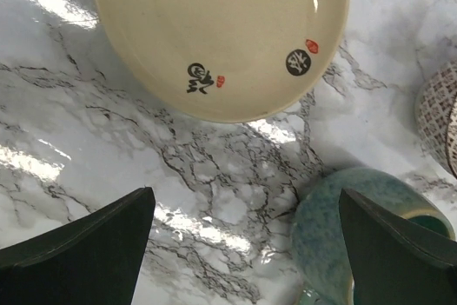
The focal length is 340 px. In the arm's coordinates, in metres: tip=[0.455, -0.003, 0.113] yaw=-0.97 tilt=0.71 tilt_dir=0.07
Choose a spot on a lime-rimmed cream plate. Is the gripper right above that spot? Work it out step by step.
Lime-rimmed cream plate: at (228, 27)
Where the gripper would land: (195, 146)
Offset right in the image ≈ 0.020 m
Offset up in the image ≈ 0.076 m
Image right, in the arm's axes = (cos(yaw), sin(yaw)) = (cos(-0.97), sin(-0.97)) = (0.565, -0.825)
Image up, in the arm's axes = (-sin(yaw), cos(yaw)) = (0.825, 0.565)
Move = offset right × image right + offset up × image up = 0.020 × (0.565, -0.825) + 0.076 × (0.825, 0.565) = (0.074, 0.026) m
Goal = tip + move = (0.455, -0.003) + (0.074, 0.026) = (0.529, 0.023) m
Distance to move = √(0.074² + 0.026²) = 0.078 m
Lined up (within 0.02 m)? 0.078 ≥ 0.02, so no
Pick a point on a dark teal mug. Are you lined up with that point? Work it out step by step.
Dark teal mug: at (319, 248)
Where the gripper would land: (195, 146)
Offset right in the image ≈ 0.067 m
Offset up in the image ≈ -0.064 m
Image right, in the arm's axes = (cos(yaw), sin(yaw)) = (cos(-0.97), sin(-0.97)) = (0.565, -0.825)
Image up, in the arm's axes = (-sin(yaw), cos(yaw)) = (0.825, 0.565)
Move = offset right × image right + offset up × image up = 0.067 × (0.565, -0.825) + (-0.064) × (0.825, 0.565) = (-0.015, -0.091) m
Goal = tip + move = (0.455, -0.003) + (-0.015, -0.091) = (0.440, -0.094) m
Distance to move = √((-0.015)² + (-0.091)²) = 0.092 m
Lined up (within 0.02 m)? 0.092 ≥ 0.02, so no
